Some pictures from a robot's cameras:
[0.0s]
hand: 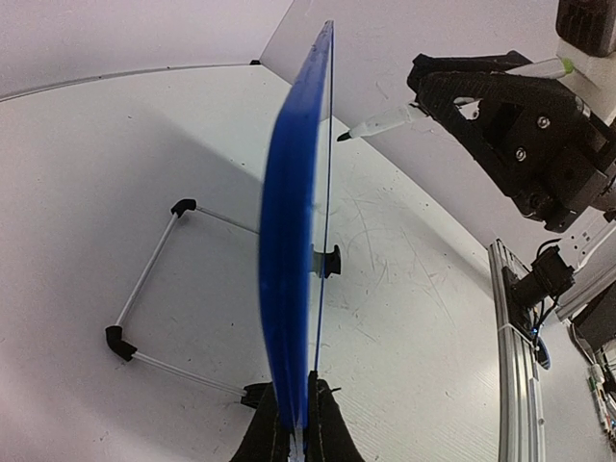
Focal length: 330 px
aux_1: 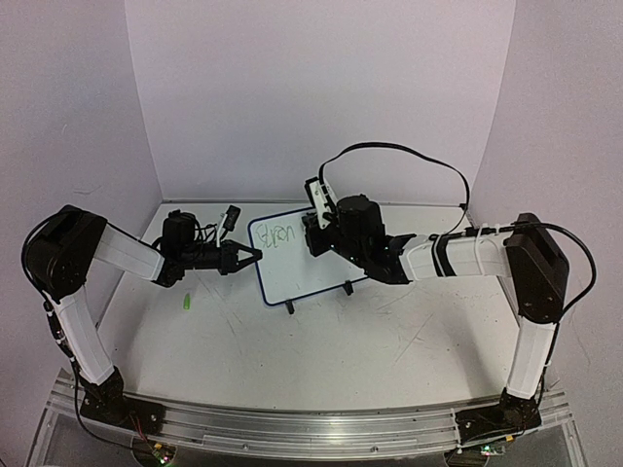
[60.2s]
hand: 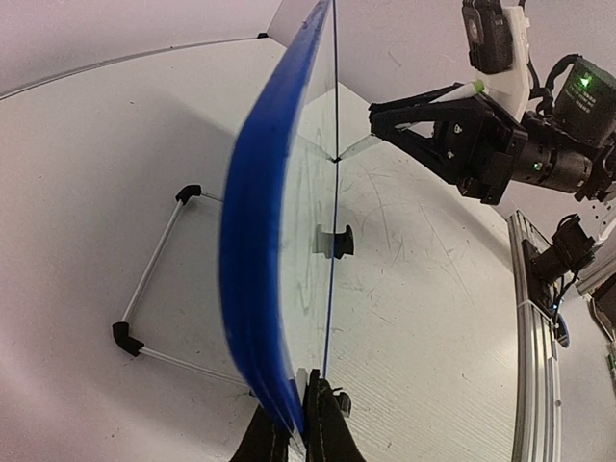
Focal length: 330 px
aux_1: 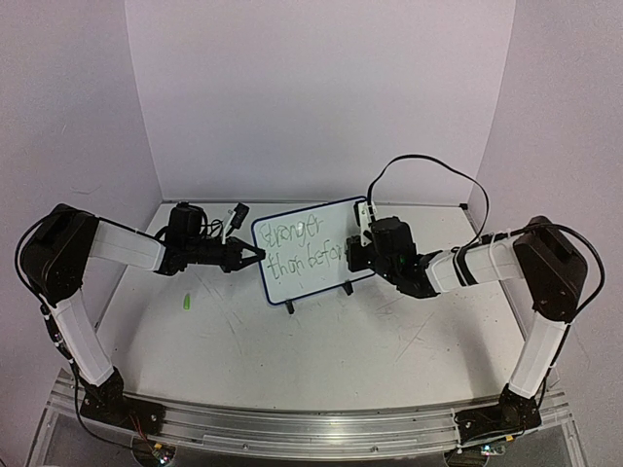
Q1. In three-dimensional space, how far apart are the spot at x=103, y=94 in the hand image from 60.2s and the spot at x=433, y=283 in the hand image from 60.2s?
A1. 46.3 cm

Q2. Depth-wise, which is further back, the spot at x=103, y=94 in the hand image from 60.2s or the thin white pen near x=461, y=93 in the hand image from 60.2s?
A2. the spot at x=103, y=94 in the hand image from 60.2s

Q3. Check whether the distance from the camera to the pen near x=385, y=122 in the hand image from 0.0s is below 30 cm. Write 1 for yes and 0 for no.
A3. 1

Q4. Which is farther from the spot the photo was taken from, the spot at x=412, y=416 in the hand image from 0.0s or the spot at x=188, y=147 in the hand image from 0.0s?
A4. the spot at x=188, y=147 in the hand image from 0.0s

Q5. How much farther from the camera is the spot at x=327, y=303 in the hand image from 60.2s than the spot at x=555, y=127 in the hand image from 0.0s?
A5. 17.0 cm

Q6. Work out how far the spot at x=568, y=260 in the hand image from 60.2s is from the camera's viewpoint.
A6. 44.7 cm

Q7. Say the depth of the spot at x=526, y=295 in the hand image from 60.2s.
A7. 46.0 cm

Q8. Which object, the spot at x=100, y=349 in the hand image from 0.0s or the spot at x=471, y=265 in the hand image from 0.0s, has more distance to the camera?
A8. the spot at x=471, y=265 in the hand image from 0.0s

